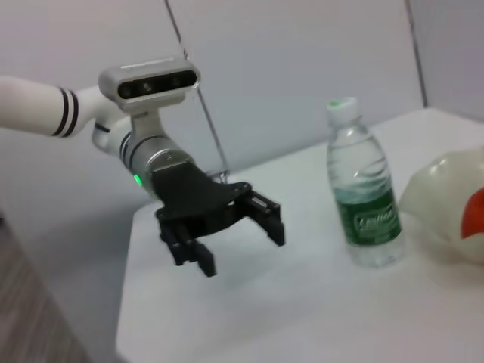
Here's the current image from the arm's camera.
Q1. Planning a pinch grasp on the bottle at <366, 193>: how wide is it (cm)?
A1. I'd estimate 5.8 centimetres.

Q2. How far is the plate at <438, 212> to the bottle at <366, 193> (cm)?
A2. My estimate is 10.7 centimetres.

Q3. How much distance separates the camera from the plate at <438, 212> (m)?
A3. I'd say 0.499 metres.

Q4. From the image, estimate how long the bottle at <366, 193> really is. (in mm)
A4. close to 178 millimetres

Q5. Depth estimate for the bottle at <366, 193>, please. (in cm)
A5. It's 44.6 centimetres away.

